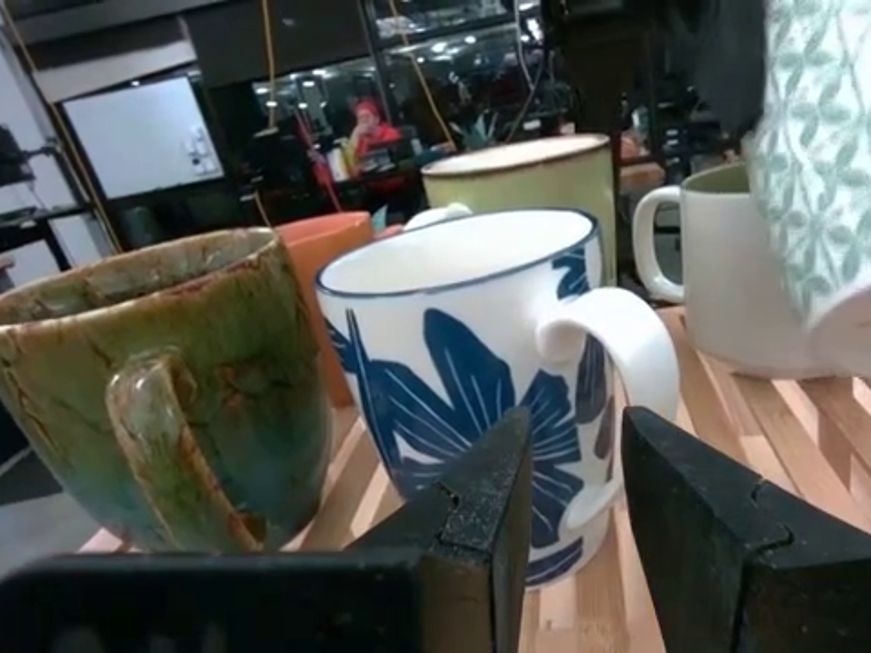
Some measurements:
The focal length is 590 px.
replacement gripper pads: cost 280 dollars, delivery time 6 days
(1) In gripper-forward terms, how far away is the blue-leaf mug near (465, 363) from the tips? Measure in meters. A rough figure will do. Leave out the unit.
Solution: 0.04
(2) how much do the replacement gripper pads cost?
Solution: 280 dollars
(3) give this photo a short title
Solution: gripper among assorted mugs
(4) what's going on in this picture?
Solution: a black two-jaw gripper is reaching toward a group of ceramic mugs on a slatted wooden surface, with a dim workspace in the background.
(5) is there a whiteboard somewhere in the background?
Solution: yes, on the left
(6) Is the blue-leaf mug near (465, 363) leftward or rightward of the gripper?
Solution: left
